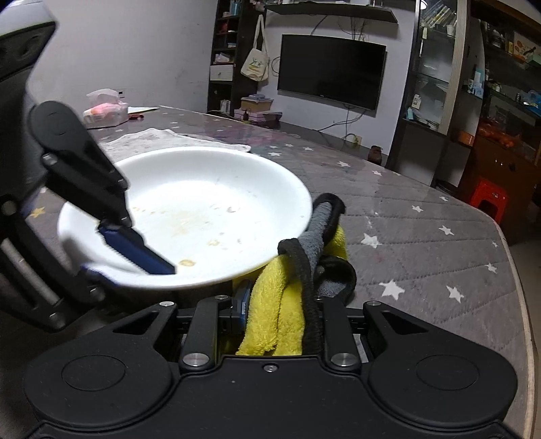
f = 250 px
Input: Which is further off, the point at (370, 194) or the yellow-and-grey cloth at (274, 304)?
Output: the point at (370, 194)
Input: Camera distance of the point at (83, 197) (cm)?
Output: approximately 11.5 centimeters
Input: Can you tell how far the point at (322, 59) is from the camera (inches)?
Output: approximately 77.1 inches
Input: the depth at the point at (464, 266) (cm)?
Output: approximately 22.8 centimeters
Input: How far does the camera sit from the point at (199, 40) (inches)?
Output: approximately 81.4 inches
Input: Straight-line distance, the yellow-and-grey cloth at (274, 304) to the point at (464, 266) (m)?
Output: approximately 0.257 meters
